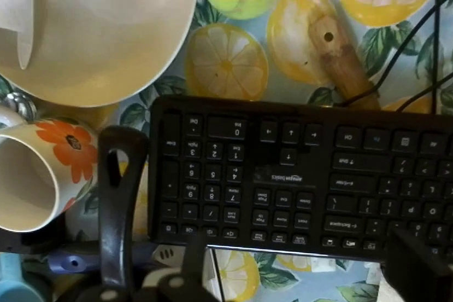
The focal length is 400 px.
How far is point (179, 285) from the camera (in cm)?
11.7
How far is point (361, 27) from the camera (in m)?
0.338
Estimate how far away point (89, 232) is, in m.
0.434
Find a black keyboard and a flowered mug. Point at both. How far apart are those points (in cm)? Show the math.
Black keyboard: pixel (354, 180), depth ≈ 35.1 cm
Flowered mug: pixel (21, 164), depth ≈ 36.8 cm
Gap in the image plane ≈ 30.1 cm
Depth gap = 36.8 - 35.1 = 1.7 cm
Straight-line distance = sqrt(gap in the image plane^2 + depth gap^2) = sqrt(30.1^2 + 1.7^2) = 30.1 cm
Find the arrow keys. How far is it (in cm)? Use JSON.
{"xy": [289, 136], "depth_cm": 34.4}
